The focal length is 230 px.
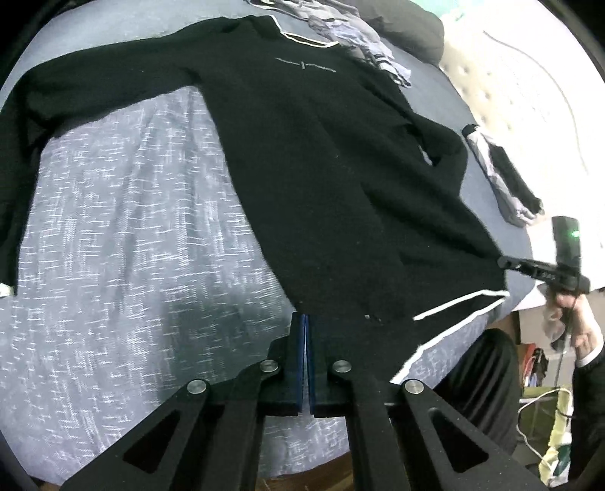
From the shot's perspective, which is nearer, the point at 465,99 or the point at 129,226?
the point at 129,226

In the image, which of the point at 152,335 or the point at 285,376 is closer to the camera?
the point at 285,376

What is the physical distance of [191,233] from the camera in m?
0.162

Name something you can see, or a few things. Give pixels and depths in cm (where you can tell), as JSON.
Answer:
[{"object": "blue-grey bedspread", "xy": [125, 246], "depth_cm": 13.4}, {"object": "black sweater", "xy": [310, 159], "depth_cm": 20.2}, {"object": "folded black-and-white garment", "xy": [503, 181]}]

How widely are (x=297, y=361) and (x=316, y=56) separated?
471mm

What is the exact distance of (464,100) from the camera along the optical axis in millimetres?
769

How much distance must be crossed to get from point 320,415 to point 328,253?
0.134 m

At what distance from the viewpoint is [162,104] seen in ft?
0.553

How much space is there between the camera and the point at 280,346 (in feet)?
0.306

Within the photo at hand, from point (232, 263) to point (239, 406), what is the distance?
0.126 m

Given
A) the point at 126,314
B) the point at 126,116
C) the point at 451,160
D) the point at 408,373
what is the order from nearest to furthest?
the point at 126,314 < the point at 126,116 < the point at 408,373 < the point at 451,160

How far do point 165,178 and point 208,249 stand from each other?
7.4 cm

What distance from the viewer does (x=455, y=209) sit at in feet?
0.909

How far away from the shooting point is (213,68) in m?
0.188

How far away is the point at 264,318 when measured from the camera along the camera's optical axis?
170mm

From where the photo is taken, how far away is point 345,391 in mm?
68

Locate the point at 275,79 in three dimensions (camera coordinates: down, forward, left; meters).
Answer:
(-0.224, 0.231, 0.036)

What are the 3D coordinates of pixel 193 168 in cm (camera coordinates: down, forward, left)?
(-7.6, 17.7, 9.6)
